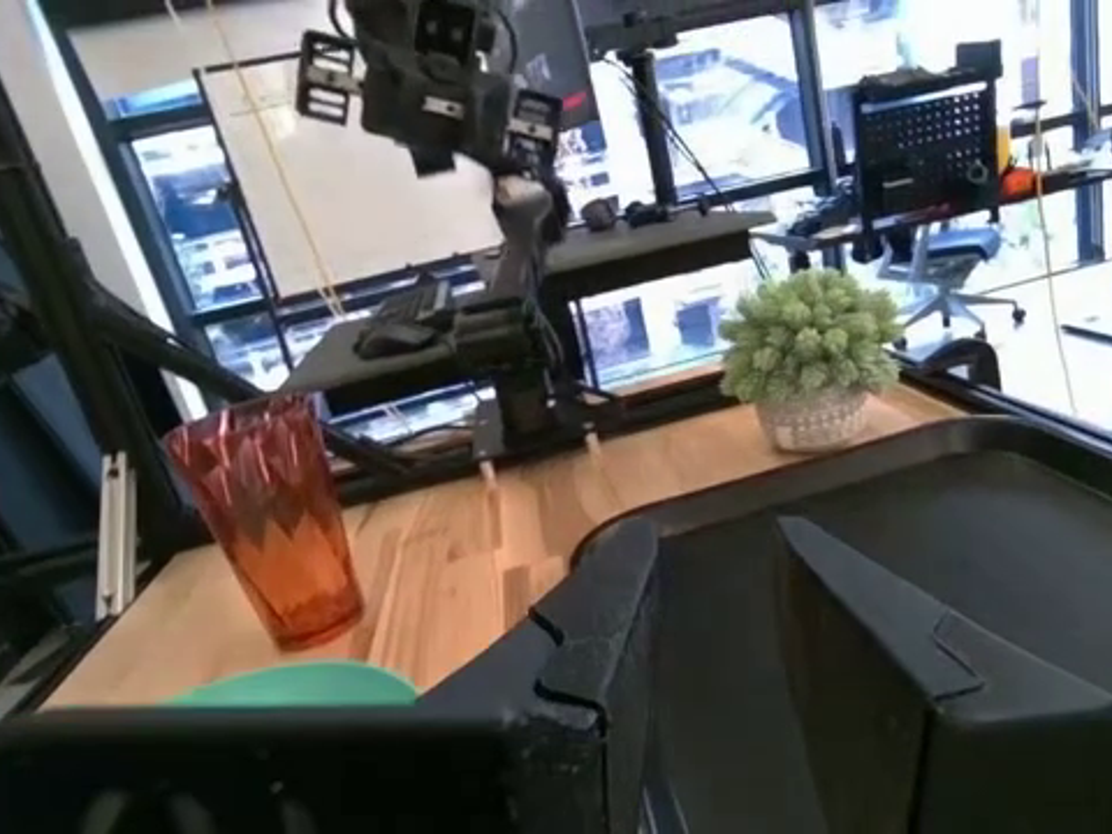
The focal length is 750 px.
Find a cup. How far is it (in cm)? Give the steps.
Location: (265, 515)
Opposite edges: (226, 406), (339, 632)
Size in pixels = sqrt((339 - 226)**2 + (632 - 406)**2) = 253 px
Actual size ~ 17.3 cm
Distance = focal length * actual size / size in pixels = 750 * 17.3 / 253 = 51.3 cm
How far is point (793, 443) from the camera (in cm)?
63.4
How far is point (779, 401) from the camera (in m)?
0.611
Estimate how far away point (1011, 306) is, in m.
3.641
